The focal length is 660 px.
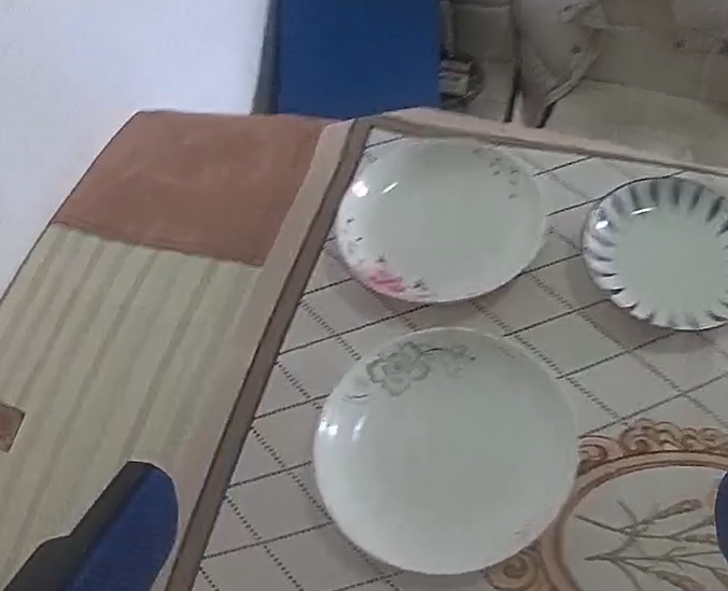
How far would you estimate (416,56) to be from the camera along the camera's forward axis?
3.633ft

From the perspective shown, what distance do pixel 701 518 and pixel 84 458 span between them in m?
0.55

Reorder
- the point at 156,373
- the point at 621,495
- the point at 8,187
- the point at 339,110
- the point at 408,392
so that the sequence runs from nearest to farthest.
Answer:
1. the point at 621,495
2. the point at 408,392
3. the point at 156,373
4. the point at 8,187
5. the point at 339,110

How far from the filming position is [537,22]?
1.11 m

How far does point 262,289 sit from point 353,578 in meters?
0.30

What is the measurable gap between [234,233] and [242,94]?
1.612ft

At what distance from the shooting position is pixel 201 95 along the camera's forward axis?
3.257 ft

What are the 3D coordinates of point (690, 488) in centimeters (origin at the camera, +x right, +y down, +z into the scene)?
(25.6, 15.7, 46.4)

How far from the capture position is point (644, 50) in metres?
1.08

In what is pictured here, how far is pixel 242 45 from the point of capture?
106.3cm

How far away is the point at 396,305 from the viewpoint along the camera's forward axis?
61.9 centimetres

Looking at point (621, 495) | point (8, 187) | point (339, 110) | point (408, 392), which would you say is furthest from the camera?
point (339, 110)

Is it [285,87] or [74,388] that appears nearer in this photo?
[74,388]

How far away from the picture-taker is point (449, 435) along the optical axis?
1.762ft

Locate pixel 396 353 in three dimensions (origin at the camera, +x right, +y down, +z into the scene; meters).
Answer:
(0.029, 0.052, 0.585)

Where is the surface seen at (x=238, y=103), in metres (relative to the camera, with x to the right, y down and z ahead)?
(-0.222, -0.327, 1.094)

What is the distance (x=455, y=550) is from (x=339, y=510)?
98 millimetres

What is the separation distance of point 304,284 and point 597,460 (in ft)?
1.06

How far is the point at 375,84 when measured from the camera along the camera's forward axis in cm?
111.7

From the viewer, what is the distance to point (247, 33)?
1.06m

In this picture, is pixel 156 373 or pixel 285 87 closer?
pixel 156 373

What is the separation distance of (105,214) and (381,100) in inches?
21.83
